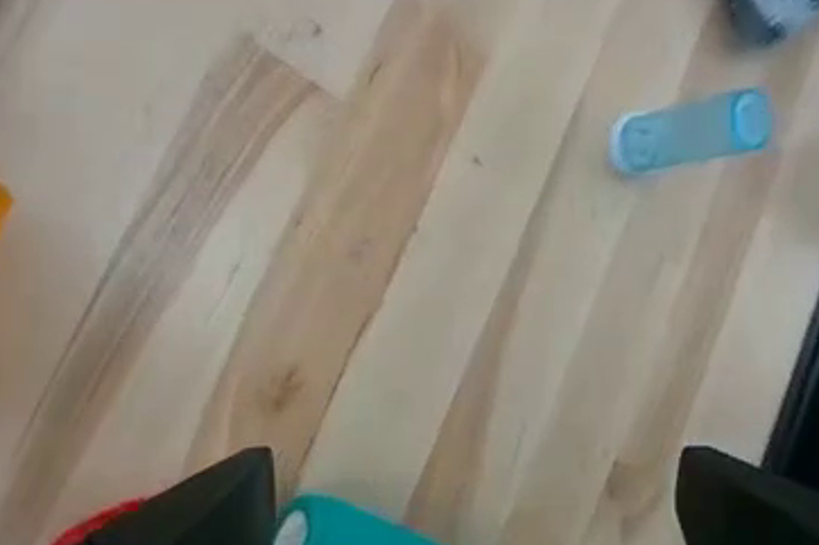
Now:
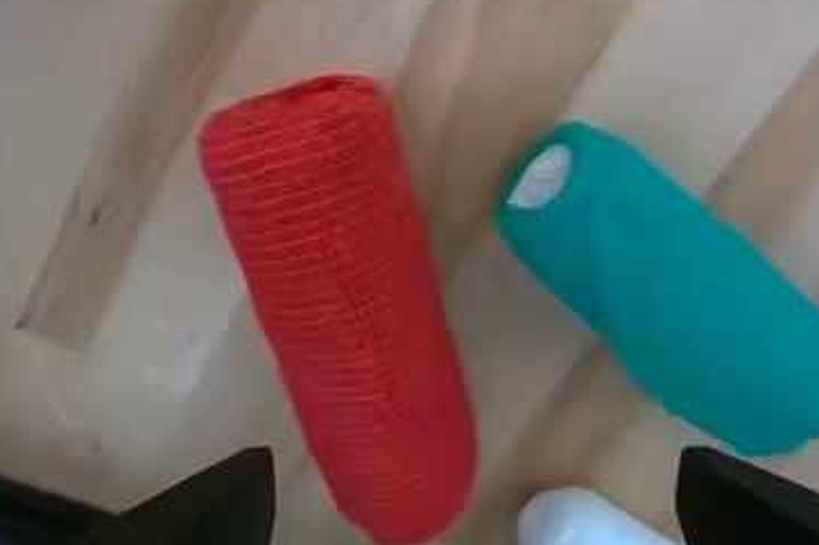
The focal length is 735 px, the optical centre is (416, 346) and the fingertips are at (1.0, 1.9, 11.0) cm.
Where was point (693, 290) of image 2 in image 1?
out of view
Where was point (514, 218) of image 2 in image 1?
out of view
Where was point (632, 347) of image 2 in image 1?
out of view
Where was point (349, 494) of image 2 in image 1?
out of view
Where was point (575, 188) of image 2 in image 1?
[313, 538]
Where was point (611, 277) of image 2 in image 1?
out of view
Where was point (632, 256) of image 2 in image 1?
out of view
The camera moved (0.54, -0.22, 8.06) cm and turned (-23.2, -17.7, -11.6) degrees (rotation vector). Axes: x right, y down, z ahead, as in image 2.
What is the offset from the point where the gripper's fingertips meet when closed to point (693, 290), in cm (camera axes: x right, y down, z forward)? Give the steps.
In image 1: out of view, so can't triangulate
Estimated depth ≈ 15.7 cm
Right of the camera = (x - centre x) * depth / focal length = (693 - 416) * 15.7 / 735 = 5.9 cm
Down from the camera = (y - centre y) * depth / focal length = (290 - 346) * 15.7 / 735 = -1.2 cm
From the fingertips = (right, down, depth) - fingertips = (5.9, -1.2, 15.7) - (1.0, 1.9, 11.0) = (4.9, -3.1, 4.7) cm
Is that point where the fingertips would close? no
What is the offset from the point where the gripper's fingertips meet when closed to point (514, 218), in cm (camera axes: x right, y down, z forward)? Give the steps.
In image 1: out of view, so can't triangulate
Estimated depth ≈ 15.8 cm
Right of the camera = (x - centre x) * depth / focal length = (514 - 416) * 15.8 / 735 = 2.1 cm
Down from the camera = (y - centre y) * depth / focal length = (218 - 346) * 15.8 / 735 = -2.8 cm
From the fingertips = (right, down, depth) - fingertips = (2.1, -2.8, 15.8) - (1.0, 1.9, 11.0) = (1.1, -4.7, 4.8) cm
Is that point where the fingertips would close? no
